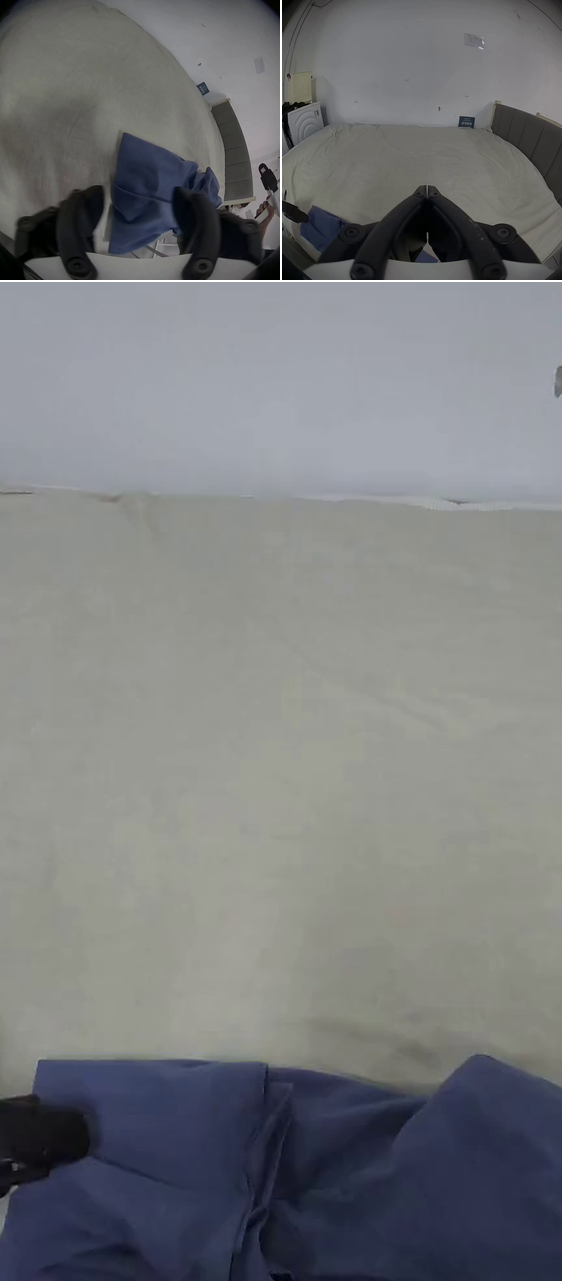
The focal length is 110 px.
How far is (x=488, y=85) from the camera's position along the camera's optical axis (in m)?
0.909

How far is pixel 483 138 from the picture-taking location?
81.3cm

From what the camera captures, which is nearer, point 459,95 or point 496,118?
point 496,118

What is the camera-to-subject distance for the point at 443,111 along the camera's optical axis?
1.085m

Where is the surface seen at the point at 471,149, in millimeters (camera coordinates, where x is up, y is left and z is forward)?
(-58, -315, 655)

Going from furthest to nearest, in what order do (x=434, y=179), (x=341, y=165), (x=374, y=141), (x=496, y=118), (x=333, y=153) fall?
(x=496, y=118) > (x=374, y=141) > (x=333, y=153) > (x=341, y=165) > (x=434, y=179)

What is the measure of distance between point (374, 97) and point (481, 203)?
1270mm

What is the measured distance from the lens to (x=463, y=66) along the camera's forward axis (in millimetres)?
868

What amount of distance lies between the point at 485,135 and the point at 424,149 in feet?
1.964

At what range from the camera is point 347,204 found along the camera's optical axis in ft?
0.972

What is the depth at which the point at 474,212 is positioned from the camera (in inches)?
11.36

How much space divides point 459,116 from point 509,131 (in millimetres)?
529

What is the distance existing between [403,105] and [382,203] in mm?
963

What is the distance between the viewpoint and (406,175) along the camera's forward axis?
459 millimetres

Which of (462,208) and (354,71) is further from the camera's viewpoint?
(354,71)

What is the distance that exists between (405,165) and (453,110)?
80.4 cm

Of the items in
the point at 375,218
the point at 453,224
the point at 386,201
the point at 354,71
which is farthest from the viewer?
the point at 354,71

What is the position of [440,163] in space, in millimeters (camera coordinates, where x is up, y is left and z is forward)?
(-118, -91, 535)

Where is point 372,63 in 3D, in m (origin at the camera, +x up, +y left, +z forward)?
(0.821, 0.549, 0.912)

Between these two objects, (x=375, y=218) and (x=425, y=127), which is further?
(x=425, y=127)

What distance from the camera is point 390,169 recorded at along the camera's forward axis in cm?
49.3

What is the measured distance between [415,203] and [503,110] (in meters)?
1.065

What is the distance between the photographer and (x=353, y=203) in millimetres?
308
